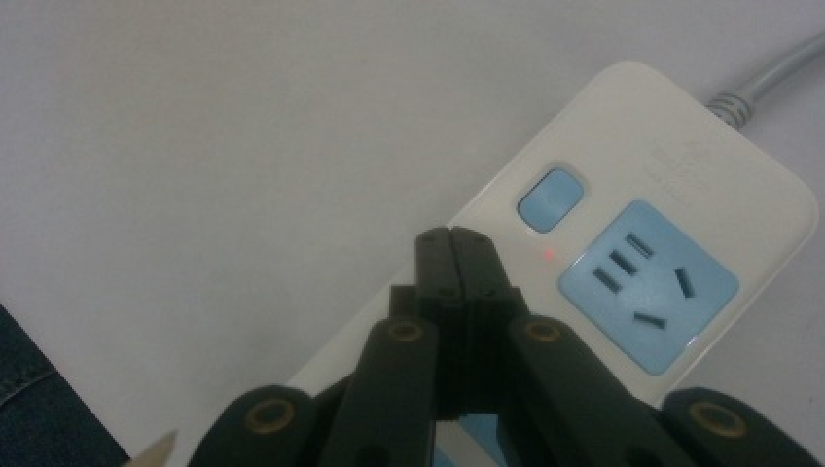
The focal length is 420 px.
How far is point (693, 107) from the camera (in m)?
0.118
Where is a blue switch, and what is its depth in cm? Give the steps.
Location: (551, 199)
Opposite edges: (526, 223), (573, 176)
Apparent span = √((573 - 526)² + (223 - 176)²) = 66 px
True span ≈ 1.9 cm
Distance from the camera = focal length × true span / apparent span = 420 × 1.9 / 66 = 12.1 cm
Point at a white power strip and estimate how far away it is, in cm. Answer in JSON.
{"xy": [701, 176], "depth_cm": 11.4}
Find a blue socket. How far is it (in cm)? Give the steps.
Location: (646, 283)
Opposite edges: (597, 240), (700, 332)
Apparent span = √((700 - 597)² + (332 - 240)²) = 138 px
True span ≈ 3.4 cm
Distance from the camera = focal length × true span / apparent span = 420 × 3.4 / 138 = 10.3 cm
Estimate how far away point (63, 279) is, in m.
0.152
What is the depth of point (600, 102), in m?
0.120
